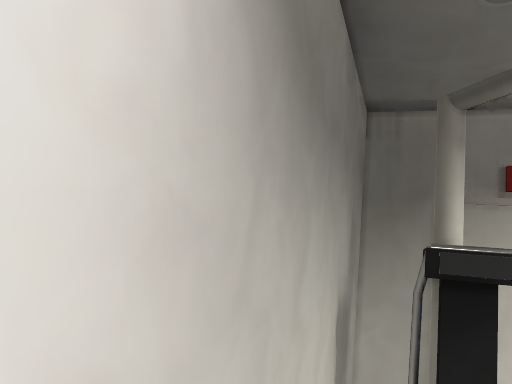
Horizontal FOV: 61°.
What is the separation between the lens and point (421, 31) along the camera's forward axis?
8.480 ft

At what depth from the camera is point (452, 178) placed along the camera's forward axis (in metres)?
2.787

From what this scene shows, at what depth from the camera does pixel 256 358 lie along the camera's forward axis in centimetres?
122.2

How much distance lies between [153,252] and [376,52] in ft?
8.582

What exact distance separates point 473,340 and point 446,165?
107.9 cm

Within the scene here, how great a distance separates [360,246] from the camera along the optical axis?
154.02 inches

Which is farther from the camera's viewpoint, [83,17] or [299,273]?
[299,273]

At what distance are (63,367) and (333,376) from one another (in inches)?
96.43

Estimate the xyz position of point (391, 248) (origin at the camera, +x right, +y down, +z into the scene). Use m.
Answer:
(1.201, 0.501, 3.824)

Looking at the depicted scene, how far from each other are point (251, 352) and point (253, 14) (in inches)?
35.11

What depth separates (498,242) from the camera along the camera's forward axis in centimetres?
346.7

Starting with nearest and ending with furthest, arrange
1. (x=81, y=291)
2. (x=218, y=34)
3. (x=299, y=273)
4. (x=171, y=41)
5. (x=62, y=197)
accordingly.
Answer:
(x=62, y=197)
(x=81, y=291)
(x=171, y=41)
(x=218, y=34)
(x=299, y=273)

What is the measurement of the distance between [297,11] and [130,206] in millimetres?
1133

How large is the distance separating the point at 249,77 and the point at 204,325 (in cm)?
60.1

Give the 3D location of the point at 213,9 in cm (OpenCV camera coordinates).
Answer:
(-8.6, -36.9, 87.3)

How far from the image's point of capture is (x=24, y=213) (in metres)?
0.459

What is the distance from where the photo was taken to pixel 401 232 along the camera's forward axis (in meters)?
3.818

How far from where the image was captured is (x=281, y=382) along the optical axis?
4.899 ft

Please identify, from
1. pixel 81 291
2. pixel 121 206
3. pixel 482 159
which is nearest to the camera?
pixel 81 291

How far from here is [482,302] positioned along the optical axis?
2.484 meters

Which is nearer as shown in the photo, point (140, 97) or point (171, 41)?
point (140, 97)

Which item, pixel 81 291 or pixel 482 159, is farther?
pixel 482 159

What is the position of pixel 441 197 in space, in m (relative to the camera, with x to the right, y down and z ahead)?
(1.206, 0.036, 2.806)
